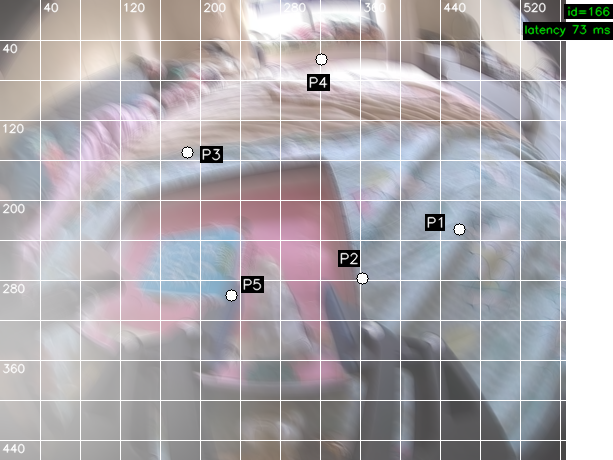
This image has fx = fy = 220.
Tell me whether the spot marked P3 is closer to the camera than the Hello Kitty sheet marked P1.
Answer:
No
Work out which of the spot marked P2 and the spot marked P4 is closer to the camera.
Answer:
The spot marked P2
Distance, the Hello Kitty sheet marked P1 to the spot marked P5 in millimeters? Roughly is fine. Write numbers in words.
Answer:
Two hundred nine millimetres
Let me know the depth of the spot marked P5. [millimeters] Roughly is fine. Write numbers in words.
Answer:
Ninety-nine millimetres
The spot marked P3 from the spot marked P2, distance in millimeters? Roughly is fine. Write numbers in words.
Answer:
Four hundred sixty-one millimetres
